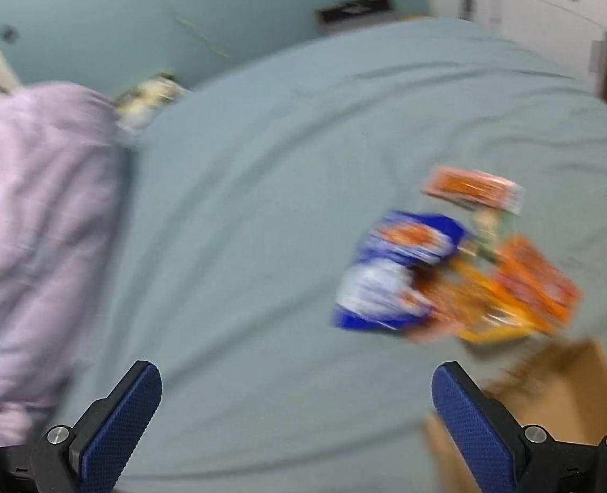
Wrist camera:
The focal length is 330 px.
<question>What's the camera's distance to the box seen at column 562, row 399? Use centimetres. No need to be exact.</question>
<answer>About 24 cm.</answer>
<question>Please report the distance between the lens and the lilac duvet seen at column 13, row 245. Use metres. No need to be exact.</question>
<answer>About 0.38 m.</answer>
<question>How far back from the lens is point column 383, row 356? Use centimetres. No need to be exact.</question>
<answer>About 32 cm.</answer>
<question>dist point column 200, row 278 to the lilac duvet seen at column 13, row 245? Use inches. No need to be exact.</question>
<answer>About 13 in.</answer>
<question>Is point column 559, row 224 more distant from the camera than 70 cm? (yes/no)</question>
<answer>No.</answer>
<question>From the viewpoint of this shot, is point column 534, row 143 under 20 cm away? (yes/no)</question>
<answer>No.</answer>
